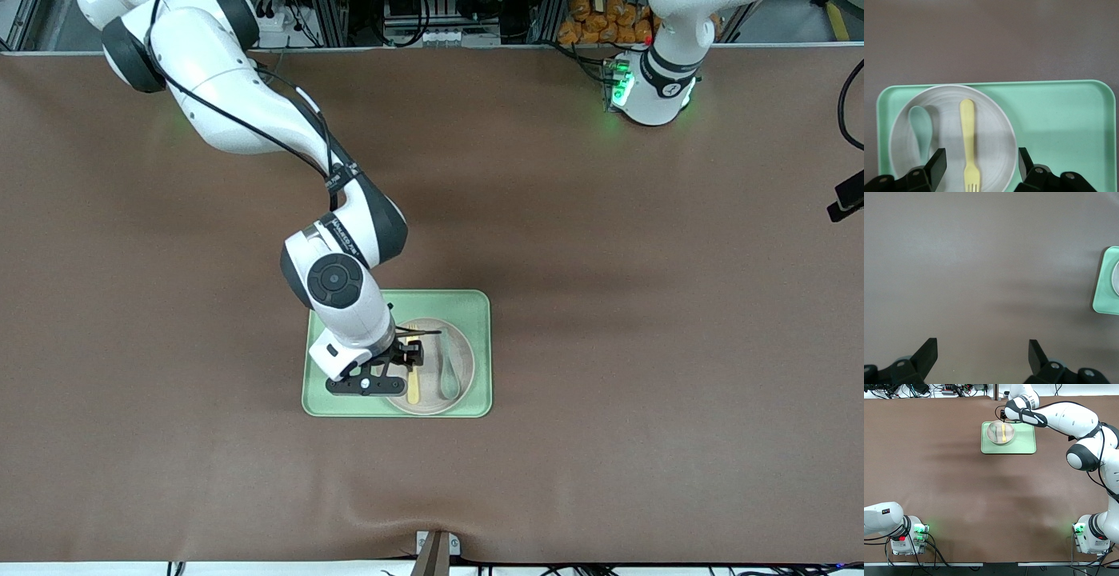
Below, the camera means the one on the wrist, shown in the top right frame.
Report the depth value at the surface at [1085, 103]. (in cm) 24
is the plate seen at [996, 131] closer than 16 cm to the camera No.
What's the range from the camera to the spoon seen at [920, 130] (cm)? 24
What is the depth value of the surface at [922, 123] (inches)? 10
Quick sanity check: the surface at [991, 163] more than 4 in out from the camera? Yes.
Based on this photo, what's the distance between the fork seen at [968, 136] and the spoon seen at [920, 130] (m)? 0.08
